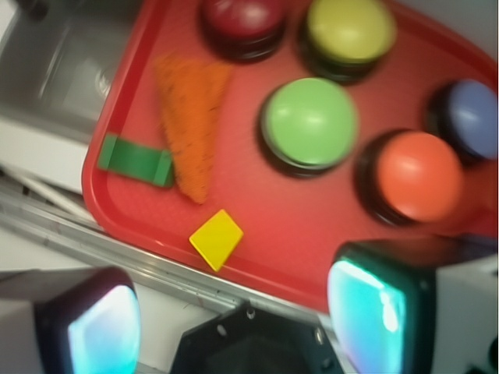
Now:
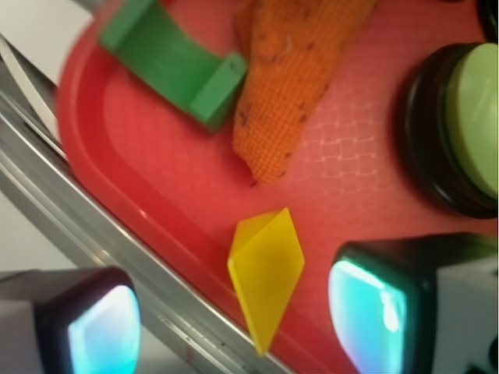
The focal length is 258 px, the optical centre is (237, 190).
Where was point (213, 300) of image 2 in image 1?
[202, 269]
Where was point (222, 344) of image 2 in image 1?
[218, 291]
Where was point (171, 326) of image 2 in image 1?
[186, 290]
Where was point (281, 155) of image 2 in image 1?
[200, 188]
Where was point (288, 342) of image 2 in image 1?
[248, 276]
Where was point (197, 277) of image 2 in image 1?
[190, 261]
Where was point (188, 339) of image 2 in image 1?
[197, 293]
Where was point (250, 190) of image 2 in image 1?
[201, 208]
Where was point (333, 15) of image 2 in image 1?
[194, 129]
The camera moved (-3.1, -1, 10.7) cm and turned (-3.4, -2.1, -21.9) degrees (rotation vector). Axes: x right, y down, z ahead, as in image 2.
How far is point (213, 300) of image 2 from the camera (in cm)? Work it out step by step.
Match in image 1: (202, 269)
Lens distortion: small
Without the rotation = (202, 269) rotated by (3.4, 2.1, 21.9) degrees = (188, 236)
Parallax in y = 236 − 300 = -64 px
Pixels from centre = 236 − 190 = 46 px
Depth = (focal length × move down − pixels from centre × move ahead) / parallax = (258 × (-1) − 46 × 10.7) / (-64) = (-258 − 492.2) / (-64) = -750.2 / (-64) = 11.7 cm
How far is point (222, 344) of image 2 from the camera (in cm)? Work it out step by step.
Match in image 1: (218, 291)
Lens distortion: small
Without the rotation = (218, 291) rotated by (3.4, 2.1, 21.9) degrees = (195, 262)
Parallax in y = 262 − 344 = -82 px
Pixels from centre = 262 − 190 = 72 px
Depth = (focal length × move down − pixels from centre × move ahead) / parallax = (258 × (-1) − 72 × 10.7) / (-82) = (-258 − 770.4) / (-82) = -1028.4 / (-82) = 12.5 cm
